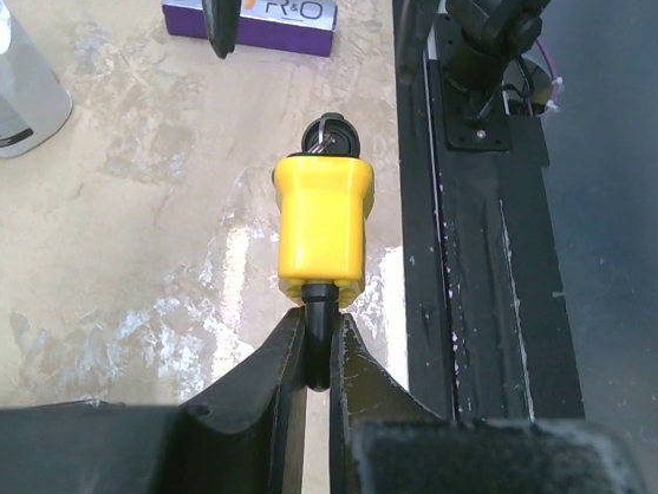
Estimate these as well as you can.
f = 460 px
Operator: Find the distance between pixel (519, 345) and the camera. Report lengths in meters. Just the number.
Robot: 0.405
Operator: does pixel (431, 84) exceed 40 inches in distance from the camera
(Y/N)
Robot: N.
